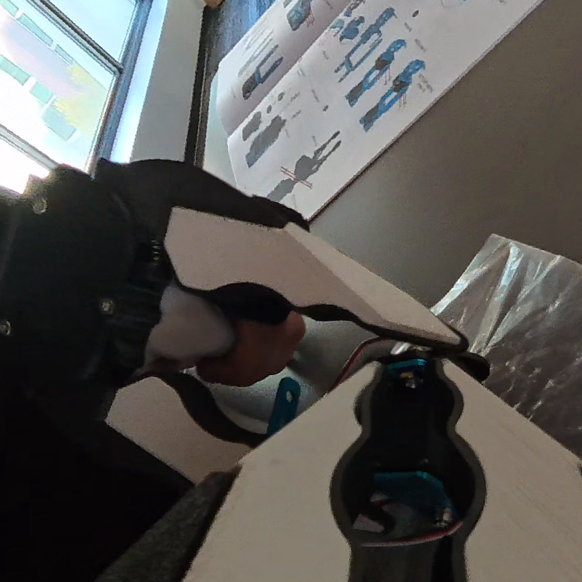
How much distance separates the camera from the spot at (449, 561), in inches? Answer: 6 in
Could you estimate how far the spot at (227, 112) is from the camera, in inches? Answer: 23 in
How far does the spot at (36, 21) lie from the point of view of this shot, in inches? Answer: 144 in
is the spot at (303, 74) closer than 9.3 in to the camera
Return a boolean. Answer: False
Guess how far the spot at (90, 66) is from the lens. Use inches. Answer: 149 in
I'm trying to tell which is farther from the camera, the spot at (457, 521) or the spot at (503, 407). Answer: The spot at (457, 521)
